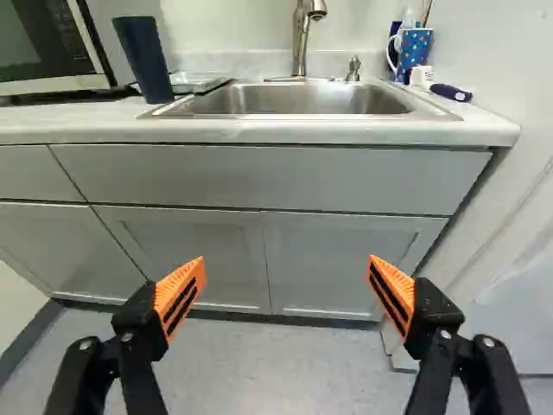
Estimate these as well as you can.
Check: the spot at pixel 366,338 nearer than 76in to camera?
yes

How far away from the viewer does the spot at pixel 63,53 sit?
19.0in

What is the depth value of the spot at pixel 301,367?
30.3in

I want to know how far the spot at pixel 181,41 is from the camera.
31.3in

Can you measure the spot at pixel 301,367 to the spot at pixel 426,188?
29.4in

How much greater is the camera distance to the spot at pixel 426,188 than to the spot at pixel 133,378?
13.3in

How far is the spot at pixel 145,92 from me, looking through this camera?
19.9in

